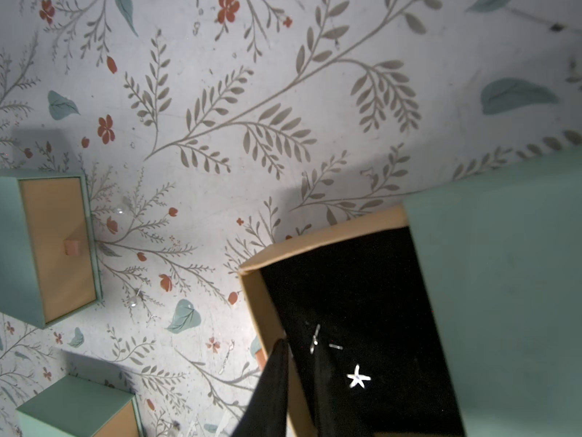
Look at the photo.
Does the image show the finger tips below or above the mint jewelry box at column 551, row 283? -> Below
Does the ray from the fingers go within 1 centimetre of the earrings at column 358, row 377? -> No
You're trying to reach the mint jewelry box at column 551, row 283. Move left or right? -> right
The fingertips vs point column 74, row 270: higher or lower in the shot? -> Lower
